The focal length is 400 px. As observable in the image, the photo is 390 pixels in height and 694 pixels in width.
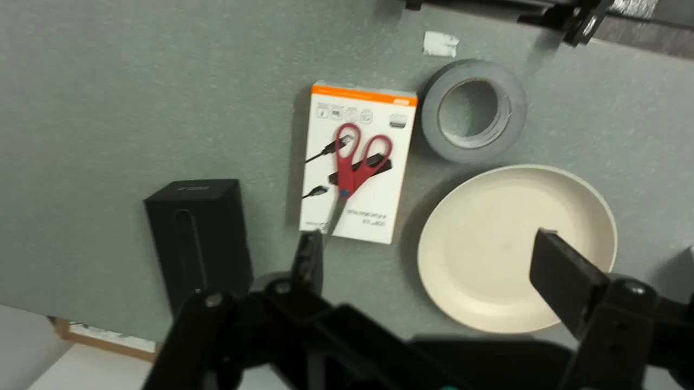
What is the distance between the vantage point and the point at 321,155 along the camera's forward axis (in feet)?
1.674

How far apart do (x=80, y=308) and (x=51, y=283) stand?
0.217 ft

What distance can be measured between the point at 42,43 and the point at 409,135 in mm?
518

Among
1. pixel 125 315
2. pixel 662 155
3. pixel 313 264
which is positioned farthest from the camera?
pixel 125 315

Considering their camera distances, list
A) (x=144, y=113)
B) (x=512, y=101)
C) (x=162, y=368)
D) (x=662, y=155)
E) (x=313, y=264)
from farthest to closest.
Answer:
(x=144, y=113)
(x=662, y=155)
(x=512, y=101)
(x=313, y=264)
(x=162, y=368)

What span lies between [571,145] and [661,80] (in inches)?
4.65

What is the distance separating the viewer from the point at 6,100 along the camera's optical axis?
58.7cm

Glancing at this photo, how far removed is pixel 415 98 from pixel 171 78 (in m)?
0.333

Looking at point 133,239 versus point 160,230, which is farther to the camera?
point 133,239

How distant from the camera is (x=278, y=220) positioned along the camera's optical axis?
60.4 cm

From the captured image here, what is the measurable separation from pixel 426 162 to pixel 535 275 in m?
0.393

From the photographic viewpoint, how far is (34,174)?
627 millimetres

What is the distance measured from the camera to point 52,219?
654 millimetres

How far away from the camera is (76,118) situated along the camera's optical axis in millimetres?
583

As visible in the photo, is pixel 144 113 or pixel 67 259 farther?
pixel 67 259

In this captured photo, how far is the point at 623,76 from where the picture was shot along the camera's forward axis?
1.553 feet

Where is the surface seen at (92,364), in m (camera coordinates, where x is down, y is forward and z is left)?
(0.327, 0.774, 0.498)

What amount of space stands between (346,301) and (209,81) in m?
0.389

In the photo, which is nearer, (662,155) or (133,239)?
(662,155)

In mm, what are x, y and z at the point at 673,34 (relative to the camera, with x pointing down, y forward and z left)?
(-184, 451, -367)

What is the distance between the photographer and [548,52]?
0.475m

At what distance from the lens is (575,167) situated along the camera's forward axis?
1.701 feet

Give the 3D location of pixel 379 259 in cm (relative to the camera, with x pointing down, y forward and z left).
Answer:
(9.6, 60.5, -4.7)
